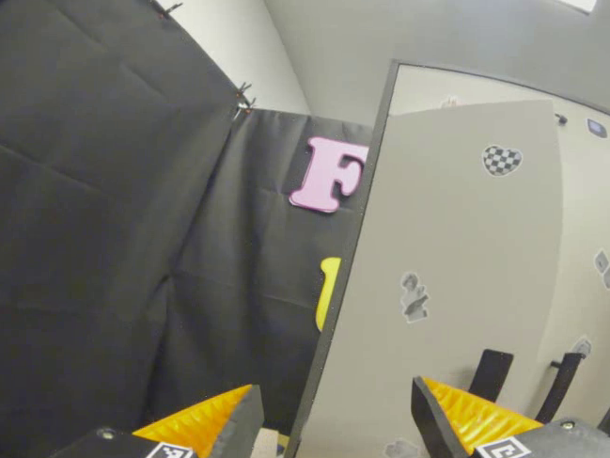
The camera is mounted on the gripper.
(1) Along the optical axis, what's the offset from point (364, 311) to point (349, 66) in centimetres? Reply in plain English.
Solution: Along the optical axis, point (349, 66) lies beyond point (364, 311) by 166.5 centimeters.
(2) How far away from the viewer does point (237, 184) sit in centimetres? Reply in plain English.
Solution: In camera coordinates, point (237, 184) has a depth of 116.6 centimeters.
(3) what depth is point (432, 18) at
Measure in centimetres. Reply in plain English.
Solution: The picture puts point (432, 18) at a depth of 130.8 centimeters.
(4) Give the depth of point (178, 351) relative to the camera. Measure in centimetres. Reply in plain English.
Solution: In this image, the depth of point (178, 351) is roughly 97.0 centimeters.
